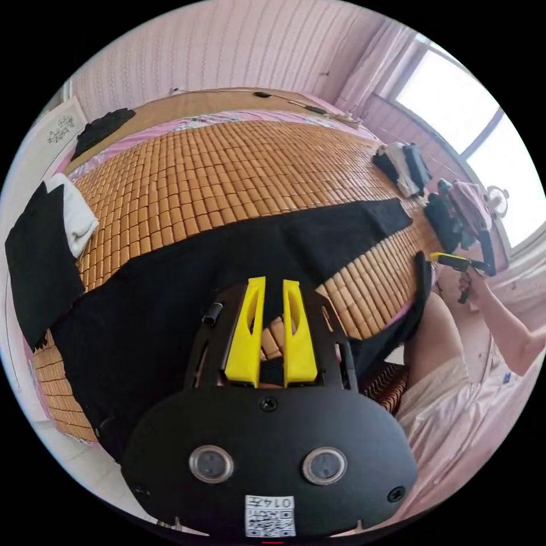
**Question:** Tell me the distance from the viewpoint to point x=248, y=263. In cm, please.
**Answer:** Approximately 28.0 centimetres.

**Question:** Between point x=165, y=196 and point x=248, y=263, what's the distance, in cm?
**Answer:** Looks like 27.9 centimetres.

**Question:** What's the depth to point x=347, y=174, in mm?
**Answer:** The camera is 487 millimetres from point x=347, y=174.

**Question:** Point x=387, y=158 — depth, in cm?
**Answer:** Maybe 54.4 centimetres.

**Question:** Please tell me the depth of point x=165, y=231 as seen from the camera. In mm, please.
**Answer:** It's about 278 millimetres away.

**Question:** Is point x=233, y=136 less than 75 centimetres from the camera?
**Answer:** yes

